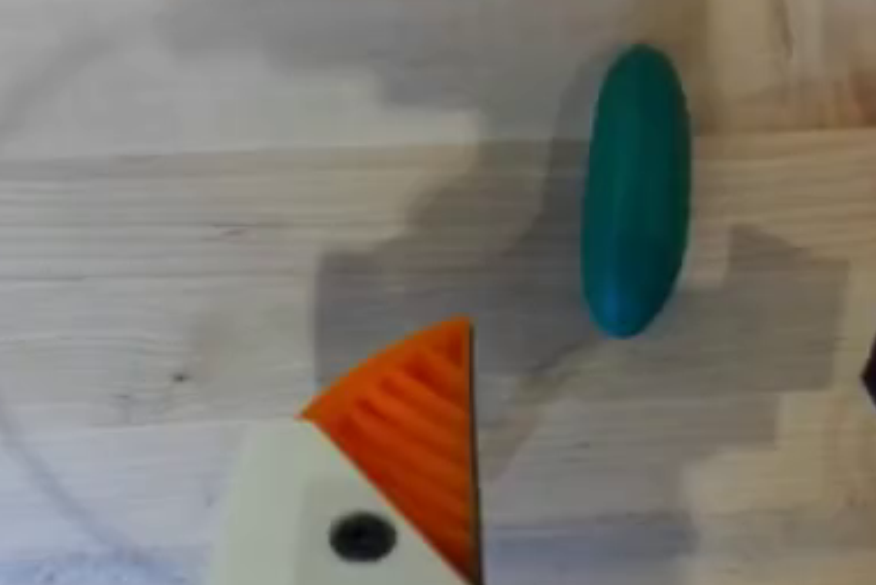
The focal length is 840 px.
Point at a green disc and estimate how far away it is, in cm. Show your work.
Position in the image: (634, 211)
Endpoints: (629, 337), (644, 46)
Size in the image = sqrt((644 - 629)^2 + (337 - 46)^2) = 291 px
True size ≈ 7.7 cm
Distance from the camera = focal length * true size / size in the image = 840 * 7.7 / 291 = 22.2 cm
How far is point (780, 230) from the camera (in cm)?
26.4
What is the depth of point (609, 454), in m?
0.28
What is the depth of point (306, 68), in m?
0.24
